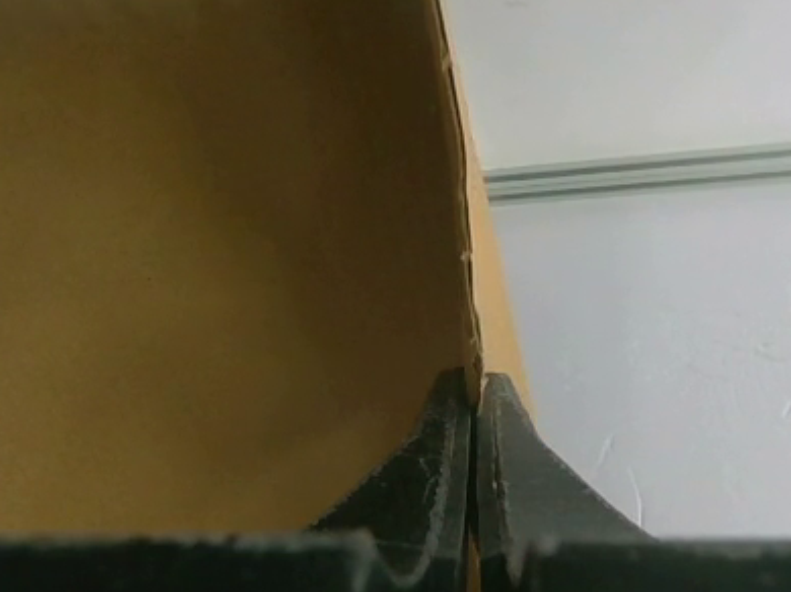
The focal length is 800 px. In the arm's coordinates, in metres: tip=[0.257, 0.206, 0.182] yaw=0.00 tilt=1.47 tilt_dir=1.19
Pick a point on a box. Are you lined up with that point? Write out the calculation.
Box: at (167, 268)
Where the gripper would land, going straight down: (81, 403)
Error right in the picture ≈ -0.006 m, ignoring height (the point only appears right of the landing spot because of the viewpoint)
Error up in the picture ≈ 0.027 m
Picture right, in the arm's axes = (cos(yaw), sin(yaw)) = (cos(0.00), sin(0.00)) = (1.000, 0.000)
Picture up, in the arm's axes = (-sin(yaw), cos(yaw)) = (0.000, 1.000)
Move = error right × picture right + error up × picture up = -0.006 × (1.000, 0.000) + 0.027 × (0.000, 1.000) = (-0.006, 0.027) m
Target = tip + move = (0.257, 0.206) + (-0.006, 0.027) = (0.251, 0.233) m
Distance to move = √((-0.006)² + 0.027²) = 0.028 m
Lined up (within 0.02 m)? 0.028 ≥ 0.02, so no
